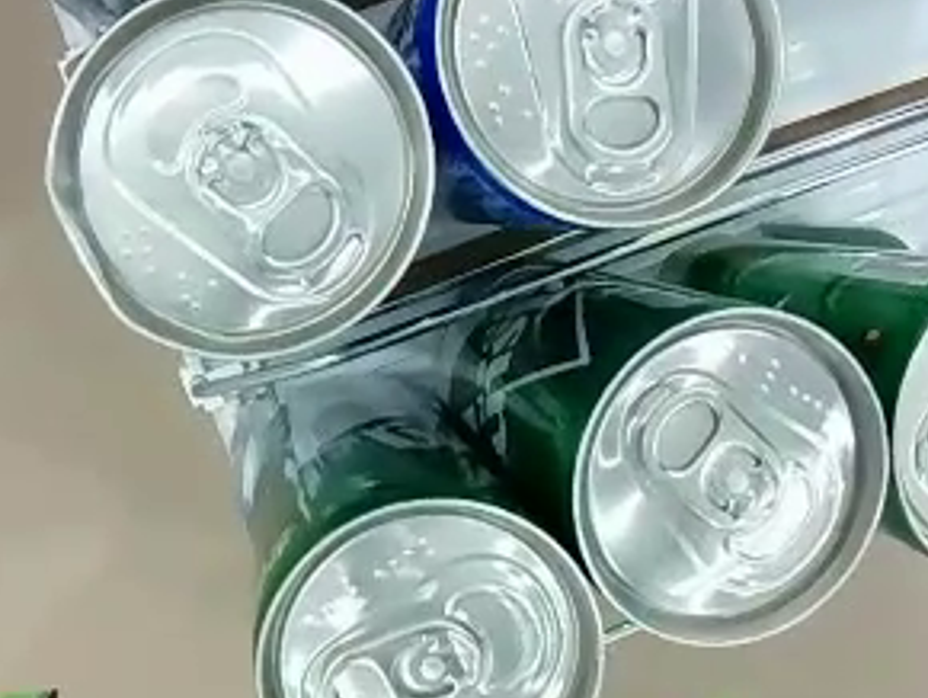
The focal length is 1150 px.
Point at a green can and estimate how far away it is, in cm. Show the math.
Pixel: (427, 651)
Endpoints: (259, 610), (584, 579)
Size in pixels = √((584 - 259)² + (610 - 579)²) = 326 px
Actual size ≈ 4.7 cm
Depth = focal length × actual size / size in pixels = 1150 × 4.7 / 326 = 16.6 cm
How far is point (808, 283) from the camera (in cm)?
20.7
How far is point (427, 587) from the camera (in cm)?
16.2
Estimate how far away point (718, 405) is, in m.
0.161
